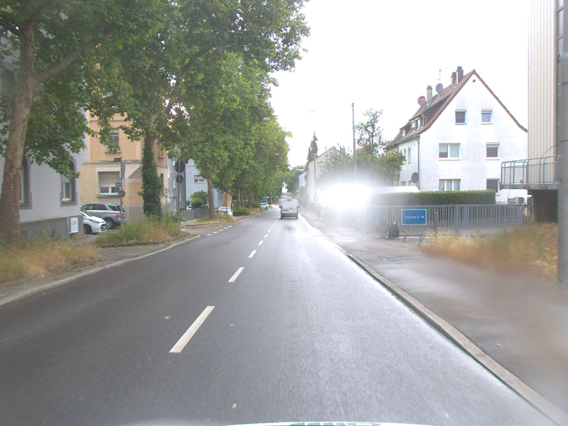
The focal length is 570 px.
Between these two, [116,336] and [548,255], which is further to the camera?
[548,255]

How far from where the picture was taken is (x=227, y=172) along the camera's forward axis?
52.7m

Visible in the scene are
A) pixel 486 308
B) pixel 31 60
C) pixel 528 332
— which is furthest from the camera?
pixel 31 60

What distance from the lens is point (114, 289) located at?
1104 centimetres

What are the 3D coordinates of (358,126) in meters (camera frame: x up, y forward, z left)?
(7.04, 48.59, -6.31)

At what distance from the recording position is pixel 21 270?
1118 cm

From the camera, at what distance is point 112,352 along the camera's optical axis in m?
6.38

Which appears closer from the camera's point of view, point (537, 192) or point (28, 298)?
point (28, 298)

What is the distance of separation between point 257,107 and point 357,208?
16.4 m

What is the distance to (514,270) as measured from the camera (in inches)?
426

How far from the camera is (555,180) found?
22701mm

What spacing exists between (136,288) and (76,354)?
5080mm

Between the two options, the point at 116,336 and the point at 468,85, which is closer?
the point at 116,336

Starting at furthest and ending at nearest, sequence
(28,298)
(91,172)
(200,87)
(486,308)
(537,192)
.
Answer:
(91,172) → (200,87) → (537,192) → (28,298) → (486,308)

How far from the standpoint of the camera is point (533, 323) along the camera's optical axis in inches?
282

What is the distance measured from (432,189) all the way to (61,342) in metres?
43.6

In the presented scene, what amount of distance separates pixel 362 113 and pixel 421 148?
576 centimetres

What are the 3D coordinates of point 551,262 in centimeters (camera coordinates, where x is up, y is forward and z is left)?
(-80, 956, -454)

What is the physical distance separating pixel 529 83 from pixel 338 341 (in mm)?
24412

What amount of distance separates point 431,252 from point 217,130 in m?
30.0

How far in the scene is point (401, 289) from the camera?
10618 millimetres

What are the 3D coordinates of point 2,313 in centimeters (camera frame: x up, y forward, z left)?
(-141, 864, 416)

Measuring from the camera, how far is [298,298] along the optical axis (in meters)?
10.2
